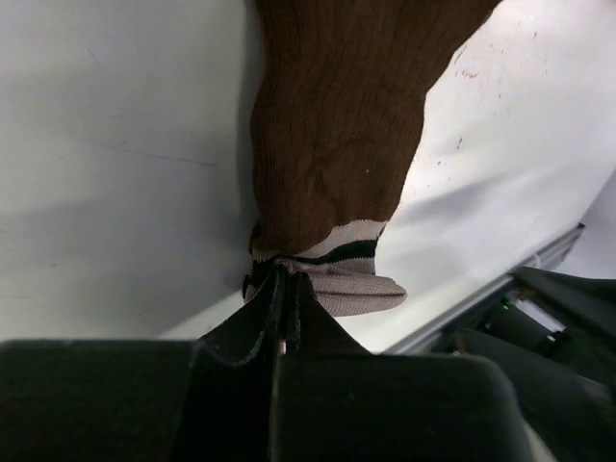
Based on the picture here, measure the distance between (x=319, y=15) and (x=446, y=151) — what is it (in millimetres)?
118

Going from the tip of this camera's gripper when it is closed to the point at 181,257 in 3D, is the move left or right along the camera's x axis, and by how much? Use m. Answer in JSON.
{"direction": "left", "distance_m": 0.035}

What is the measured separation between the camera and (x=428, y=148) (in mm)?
181

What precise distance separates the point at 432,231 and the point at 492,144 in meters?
0.062

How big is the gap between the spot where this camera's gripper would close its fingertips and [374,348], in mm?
170

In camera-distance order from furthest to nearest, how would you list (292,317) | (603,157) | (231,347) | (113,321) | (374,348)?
1. (603,157)
2. (374,348)
3. (113,321)
4. (292,317)
5. (231,347)

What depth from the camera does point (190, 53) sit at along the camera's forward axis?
8.9 cm

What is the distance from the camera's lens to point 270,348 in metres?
0.075

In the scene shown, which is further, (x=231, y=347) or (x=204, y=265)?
(x=204, y=265)

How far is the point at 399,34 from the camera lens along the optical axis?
0.386 feet

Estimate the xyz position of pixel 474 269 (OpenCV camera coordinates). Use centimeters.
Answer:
(15.4, 3.3, 34.4)

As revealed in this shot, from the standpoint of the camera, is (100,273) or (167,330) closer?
(100,273)

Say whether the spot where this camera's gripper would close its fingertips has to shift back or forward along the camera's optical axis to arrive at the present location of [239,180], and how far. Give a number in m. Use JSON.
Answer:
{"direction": "back", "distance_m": 0.029}

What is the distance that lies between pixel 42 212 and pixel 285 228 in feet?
0.224

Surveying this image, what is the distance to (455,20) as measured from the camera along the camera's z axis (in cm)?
12.5

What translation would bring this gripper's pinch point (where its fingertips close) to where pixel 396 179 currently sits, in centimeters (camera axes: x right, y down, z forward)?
(4.2, -4.0, 0.4)

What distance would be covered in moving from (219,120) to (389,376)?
0.295 ft

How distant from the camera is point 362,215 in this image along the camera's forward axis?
15.5cm

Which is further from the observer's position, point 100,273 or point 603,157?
point 603,157

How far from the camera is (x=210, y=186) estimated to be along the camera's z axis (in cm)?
11.4

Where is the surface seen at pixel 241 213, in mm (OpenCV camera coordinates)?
(-22, -7, 128)

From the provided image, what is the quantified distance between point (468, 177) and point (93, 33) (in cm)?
20.7

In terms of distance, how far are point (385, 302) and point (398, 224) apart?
54mm

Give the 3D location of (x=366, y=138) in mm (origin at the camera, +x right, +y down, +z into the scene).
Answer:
(21, -34, 133)

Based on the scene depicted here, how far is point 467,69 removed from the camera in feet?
0.545

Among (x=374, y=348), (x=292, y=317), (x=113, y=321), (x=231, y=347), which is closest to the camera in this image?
(x=231, y=347)

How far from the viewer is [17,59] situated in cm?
7.1
